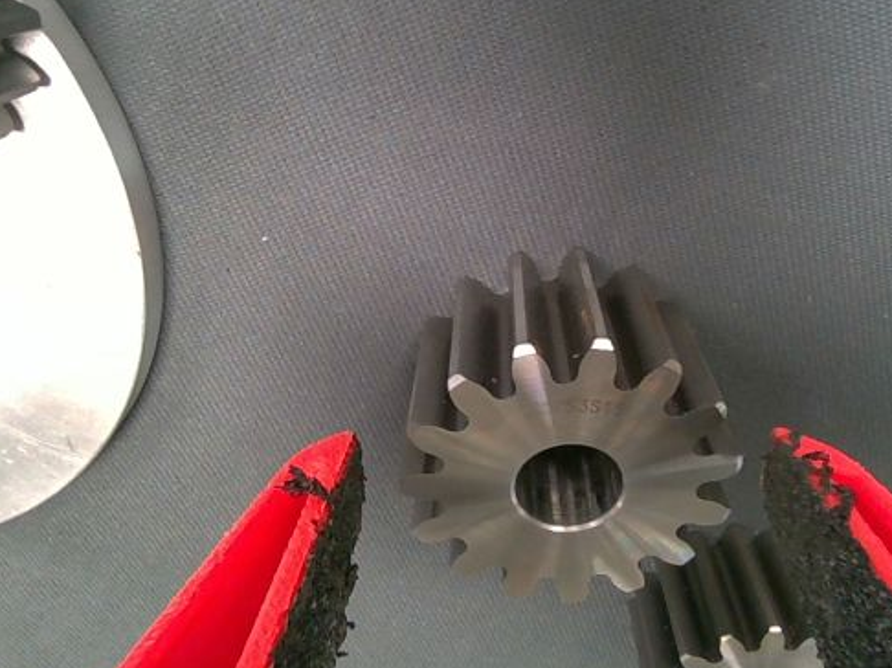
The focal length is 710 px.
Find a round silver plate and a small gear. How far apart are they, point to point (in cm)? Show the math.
Round silver plate: at (35, 272), depth ≈ 10.5 cm
Small gear: at (569, 411), depth ≈ 8.9 cm
Difference across the image ≈ 8.1 cm
Depth difference = 10.5 - 8.9 = 1.6 cm
Straight-line distance = √(difference across the image² + depth difference²) = √(8.1² + 1.6²) = 8.3 cm
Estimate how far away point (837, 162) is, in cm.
10.5
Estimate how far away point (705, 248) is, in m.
0.112
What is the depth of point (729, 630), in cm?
12.8
